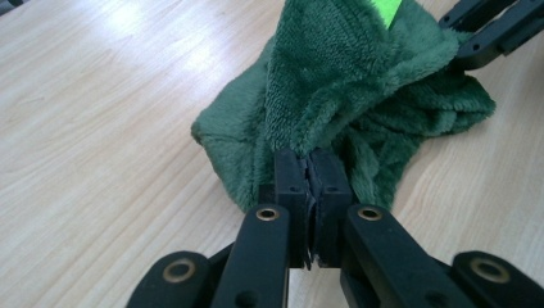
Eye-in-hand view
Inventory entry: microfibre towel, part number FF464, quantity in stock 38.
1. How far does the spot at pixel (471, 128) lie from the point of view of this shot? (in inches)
Estimated at 7.1 inches.
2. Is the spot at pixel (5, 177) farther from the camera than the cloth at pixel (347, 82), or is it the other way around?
The spot at pixel (5, 177), by depth.
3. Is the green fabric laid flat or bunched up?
Bunched up
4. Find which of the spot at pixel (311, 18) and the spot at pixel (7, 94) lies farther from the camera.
The spot at pixel (7, 94) lies farther out.
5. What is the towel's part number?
FF464
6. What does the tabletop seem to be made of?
Light wood or wood laminate
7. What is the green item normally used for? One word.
Cleaning
